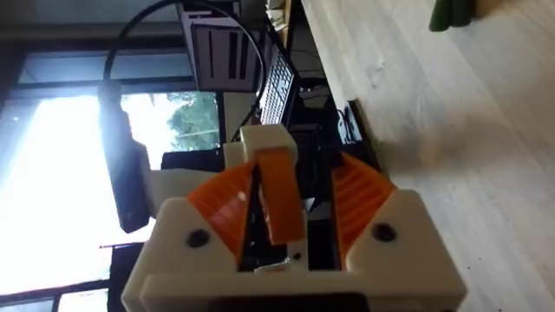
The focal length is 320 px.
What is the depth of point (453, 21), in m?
0.250
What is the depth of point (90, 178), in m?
2.832
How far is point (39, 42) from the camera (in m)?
3.198
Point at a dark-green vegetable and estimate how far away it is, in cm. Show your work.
Pixel: (450, 13)
Edge pixels: (431, 16), (477, 16)
Apparent span = 477 - 431 = 46 px
Real span ≈ 3.5 cm
Depth = focal length * real span / apparent span = 320 * 3.5 / 46 = 24.3 cm
